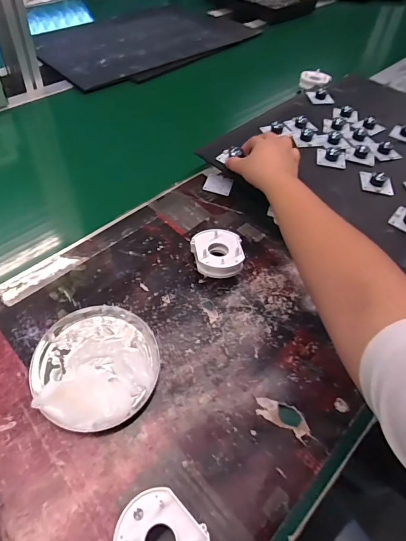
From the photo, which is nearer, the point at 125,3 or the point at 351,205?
the point at 351,205

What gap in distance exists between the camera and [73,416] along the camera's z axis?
0.345 meters

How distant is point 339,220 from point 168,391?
0.821 ft

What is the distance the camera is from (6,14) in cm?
62.9

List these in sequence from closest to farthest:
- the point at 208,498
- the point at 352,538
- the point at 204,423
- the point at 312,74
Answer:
1. the point at 208,498
2. the point at 204,423
3. the point at 352,538
4. the point at 312,74

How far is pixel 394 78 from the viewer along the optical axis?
845mm

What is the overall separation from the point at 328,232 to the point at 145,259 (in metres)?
0.232

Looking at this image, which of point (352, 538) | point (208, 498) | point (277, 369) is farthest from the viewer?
point (352, 538)

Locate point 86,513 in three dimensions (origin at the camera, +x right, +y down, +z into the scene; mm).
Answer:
(-98, 200, 316)

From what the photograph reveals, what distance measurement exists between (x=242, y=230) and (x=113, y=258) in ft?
0.622

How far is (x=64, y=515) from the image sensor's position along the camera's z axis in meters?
0.313

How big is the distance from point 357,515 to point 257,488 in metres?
0.728

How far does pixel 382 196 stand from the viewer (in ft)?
1.805

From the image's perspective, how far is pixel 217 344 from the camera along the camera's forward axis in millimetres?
419

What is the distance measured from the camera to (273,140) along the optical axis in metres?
0.517

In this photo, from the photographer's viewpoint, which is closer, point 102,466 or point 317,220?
point 102,466

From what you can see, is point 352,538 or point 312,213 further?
point 352,538

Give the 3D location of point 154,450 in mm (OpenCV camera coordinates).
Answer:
(-46, 164, 350)

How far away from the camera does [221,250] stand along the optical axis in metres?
0.472

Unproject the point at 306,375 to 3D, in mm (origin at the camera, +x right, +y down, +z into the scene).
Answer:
(107, 109, 406)

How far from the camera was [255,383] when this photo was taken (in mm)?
397

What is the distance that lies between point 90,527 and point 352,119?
0.710m

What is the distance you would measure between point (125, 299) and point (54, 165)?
0.633 m
